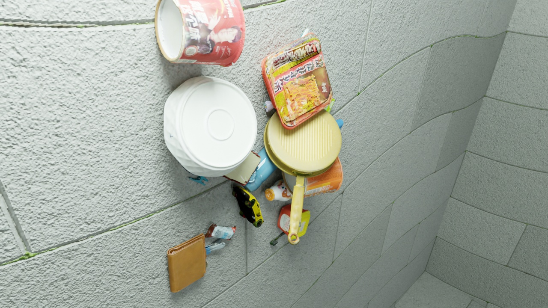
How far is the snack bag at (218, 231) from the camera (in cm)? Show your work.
Edge pixels: (207, 230), (234, 232)
Physical span: about 7.1 cm
Apparent span = sqrt((234 - 207)^2 + (232 - 230)^2) = 27 px
Focal length: about 390 px
Depth = focal length * physical span / apparent span = 390 * 7.1 / 27 = 102.6 cm
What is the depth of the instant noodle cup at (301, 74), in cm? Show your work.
Edge pixels: (283, 47), (316, 114)
Physical span: about 17.6 cm
Apparent span = sqrt((316 - 283)^2 + (114 - 47)^2) = 75 px
Depth = focal length * physical span / apparent span = 390 * 17.6 / 75 = 91.5 cm
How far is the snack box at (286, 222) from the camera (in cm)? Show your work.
Edge pixels: (278, 216), (308, 225)
Physical span: about 9.6 cm
Apparent span = sqrt((308 - 278)^2 + (225 - 216)^2) = 31 px
Depth = focal length * physical span / apparent span = 390 * 9.6 / 31 = 120.8 cm
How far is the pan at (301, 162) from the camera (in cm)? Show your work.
Edge pixels: (268, 121), (298, 243)
Physical span: about 31.1 cm
Apparent span = sqrt((298 - 268)^2 + (243 - 121)^2) = 126 px
Depth = focal length * physical span / apparent span = 390 * 31.1 / 126 = 96.3 cm
